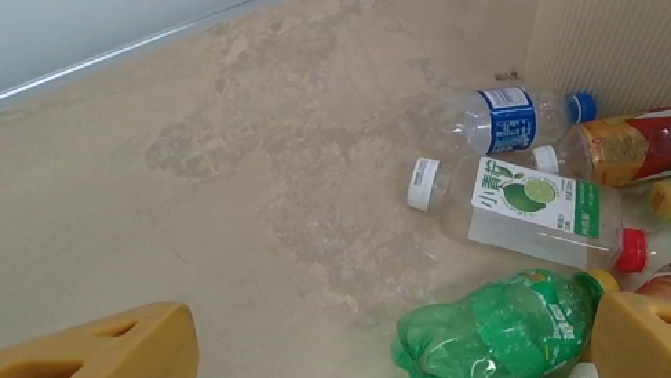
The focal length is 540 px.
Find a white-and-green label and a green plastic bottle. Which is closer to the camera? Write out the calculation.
White-and-green label: at (551, 202), depth ≈ 39.9 cm
Green plastic bottle: at (484, 344), depth ≈ 30.0 cm
Comparison: 30.0 < 39.9
Closer to the camera: green plastic bottle
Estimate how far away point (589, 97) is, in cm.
48.8
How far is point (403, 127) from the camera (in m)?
0.504
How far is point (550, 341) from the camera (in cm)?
31.0
